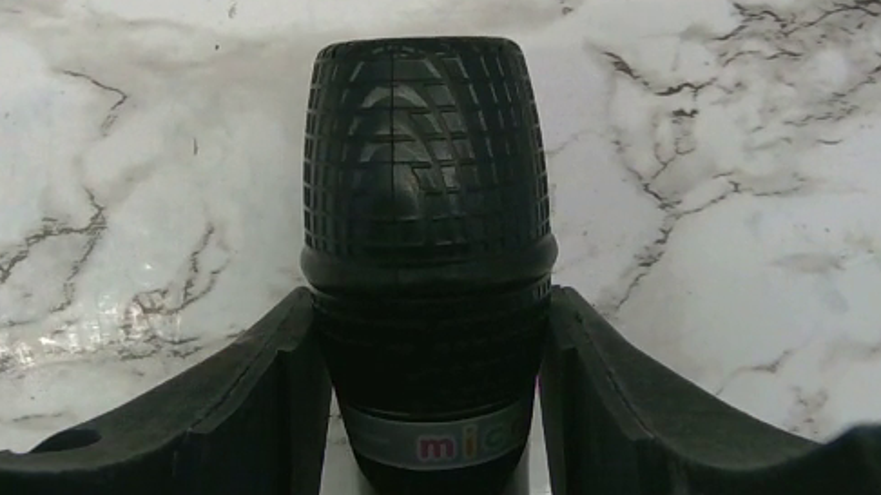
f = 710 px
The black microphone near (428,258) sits 1.8 inches from the gripper's fingertips.
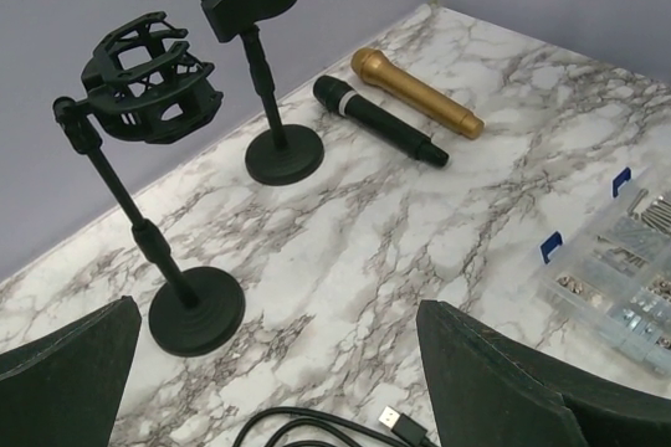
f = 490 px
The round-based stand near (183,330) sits 15.5 inches from the gripper's fingertips.
